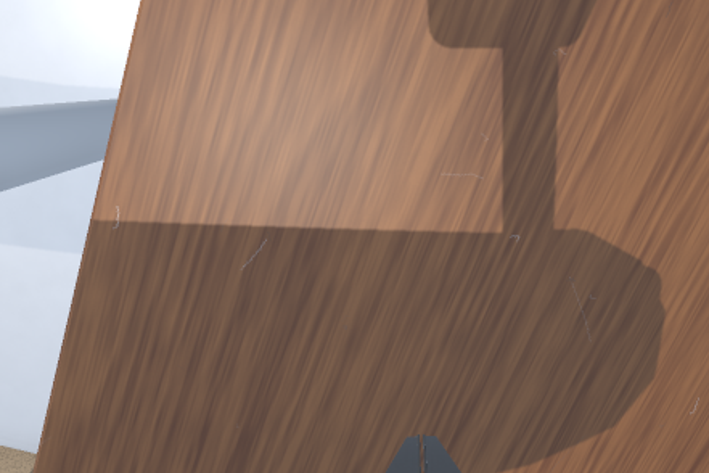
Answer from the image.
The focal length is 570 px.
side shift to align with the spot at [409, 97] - left: 3 millimetres
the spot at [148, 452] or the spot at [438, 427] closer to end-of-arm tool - the spot at [438, 427]
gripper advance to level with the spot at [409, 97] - 130 millimetres
